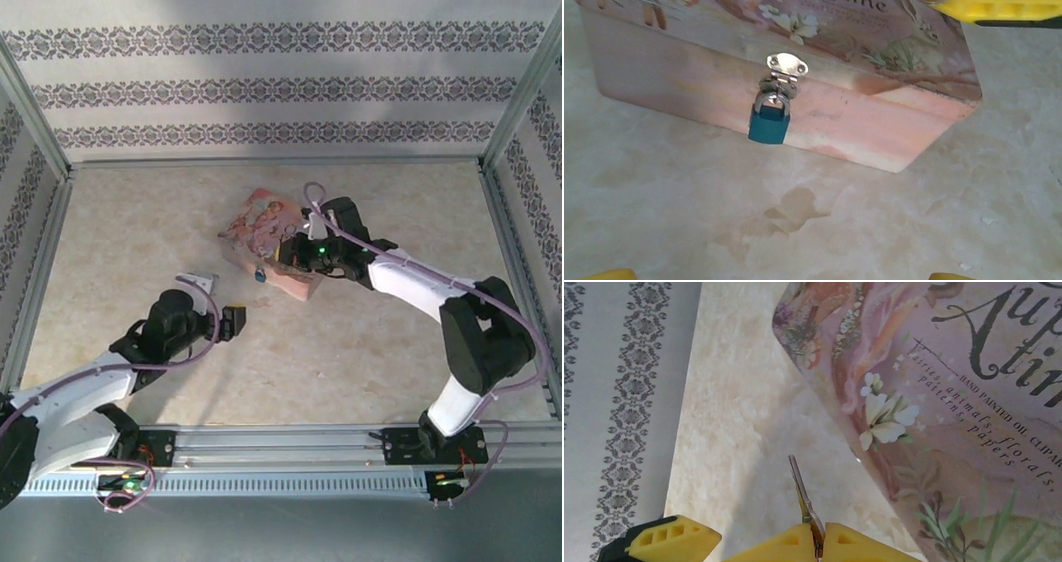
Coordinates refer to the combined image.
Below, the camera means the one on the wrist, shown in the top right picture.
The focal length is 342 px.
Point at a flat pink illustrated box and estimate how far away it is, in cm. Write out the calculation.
Location: (681, 84)
Opposite edges: (593, 63), (973, 63)
Span in pixels = 973 − 593 = 380 px
Actual span ≈ 24.3 cm
Depth = focal length × actual span ÷ span in pixels = 342 × 24.3 ÷ 380 = 21.9 cm
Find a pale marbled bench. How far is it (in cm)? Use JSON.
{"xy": [637, 215], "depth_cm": 19.9}
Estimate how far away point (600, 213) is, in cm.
19.4
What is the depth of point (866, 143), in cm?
24.3
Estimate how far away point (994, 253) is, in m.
0.253
